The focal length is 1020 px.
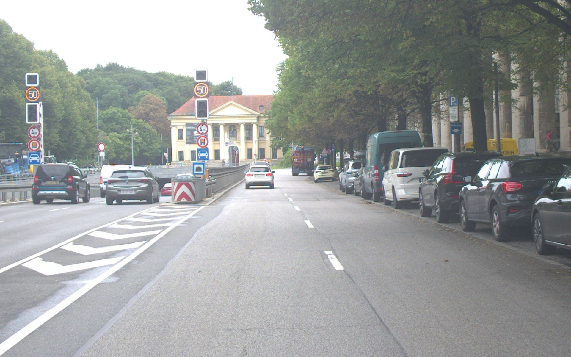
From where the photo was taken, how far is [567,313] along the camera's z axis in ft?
33.6

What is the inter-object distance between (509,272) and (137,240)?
852cm

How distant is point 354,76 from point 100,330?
22.9m

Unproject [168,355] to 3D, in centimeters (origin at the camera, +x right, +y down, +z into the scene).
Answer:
(-91, 141, 804)

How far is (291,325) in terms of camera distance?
960cm

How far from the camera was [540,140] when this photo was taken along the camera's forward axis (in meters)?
53.8

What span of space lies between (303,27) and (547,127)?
3704 centimetres

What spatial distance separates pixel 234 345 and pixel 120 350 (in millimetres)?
939

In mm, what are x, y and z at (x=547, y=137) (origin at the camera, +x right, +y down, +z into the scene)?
(14499, -2051, 56072)

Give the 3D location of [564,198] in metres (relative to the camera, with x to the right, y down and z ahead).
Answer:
(4.04, 0.34, 14.67)

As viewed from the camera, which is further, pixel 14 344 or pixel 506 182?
pixel 506 182

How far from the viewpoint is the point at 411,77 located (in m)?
40.4

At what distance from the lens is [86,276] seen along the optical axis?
45.3ft

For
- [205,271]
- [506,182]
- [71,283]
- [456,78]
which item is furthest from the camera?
[456,78]

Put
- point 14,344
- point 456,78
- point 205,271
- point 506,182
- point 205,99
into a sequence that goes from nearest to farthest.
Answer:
point 14,344
point 205,271
point 506,182
point 456,78
point 205,99

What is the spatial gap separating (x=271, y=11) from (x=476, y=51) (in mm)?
9867

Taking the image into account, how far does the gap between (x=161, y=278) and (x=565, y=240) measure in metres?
5.68

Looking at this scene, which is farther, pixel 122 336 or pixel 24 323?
pixel 24 323

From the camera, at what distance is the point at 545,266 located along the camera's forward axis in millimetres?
14841

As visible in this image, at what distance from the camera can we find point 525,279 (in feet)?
43.4

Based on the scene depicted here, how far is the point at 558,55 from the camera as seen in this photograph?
28.2 m

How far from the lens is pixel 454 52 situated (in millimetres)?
31578

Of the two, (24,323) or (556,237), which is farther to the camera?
(556,237)
